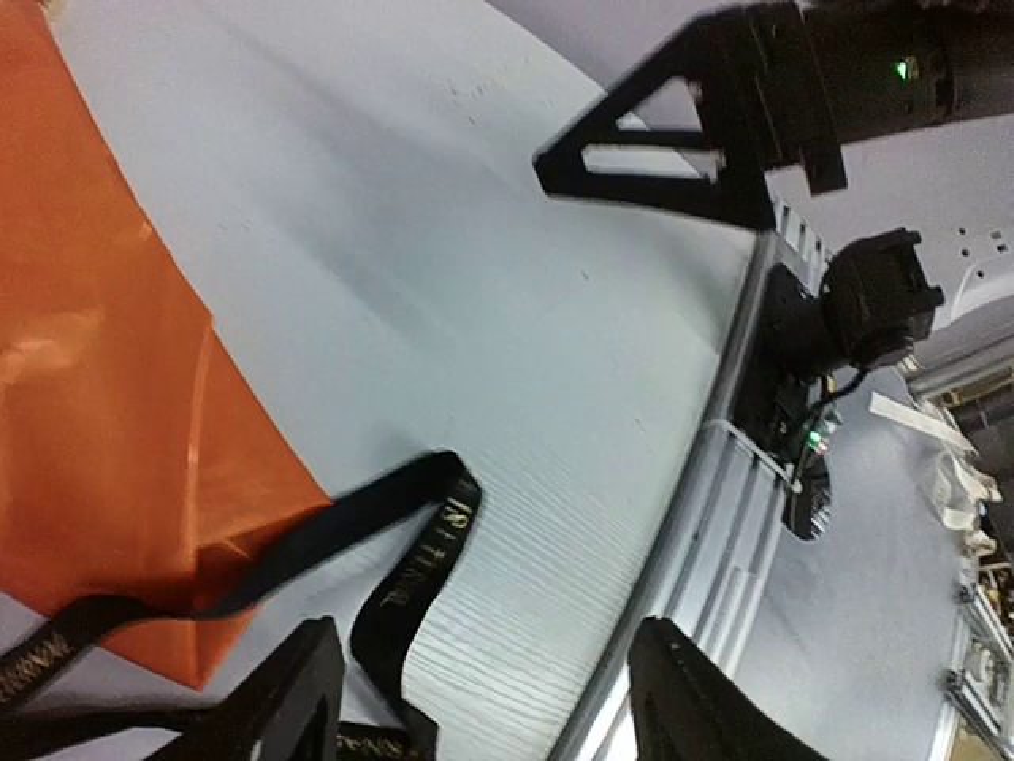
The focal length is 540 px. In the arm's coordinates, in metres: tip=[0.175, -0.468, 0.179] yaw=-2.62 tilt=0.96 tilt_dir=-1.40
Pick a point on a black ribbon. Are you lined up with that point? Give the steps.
Black ribbon: pixel (385, 627)
Where the gripper would land if it went straight down: (338, 613)
Offset right in the image ≈ 0.023 m
Offset up in the image ≈ -0.005 m
Image right, in the arm's axes = (cos(yaw), sin(yaw)) = (cos(-2.62), sin(-2.62)) = (-0.867, -0.498)
Image up, in the arm's axes = (-sin(yaw), cos(yaw)) = (0.498, -0.867)
Move = offset right · image right + offset up · image up = 0.023 · (-0.867, -0.498) + (-0.005) · (0.498, -0.867) = (-0.022, -0.007) m
New position = tip + move = (0.175, -0.468) + (-0.022, -0.007) = (0.153, -0.475) m
Length of the move = √((-0.022)² + (-0.007)²) = 0.023 m
Lined up (within 0.02 m)? 0.023 ≥ 0.02, so no
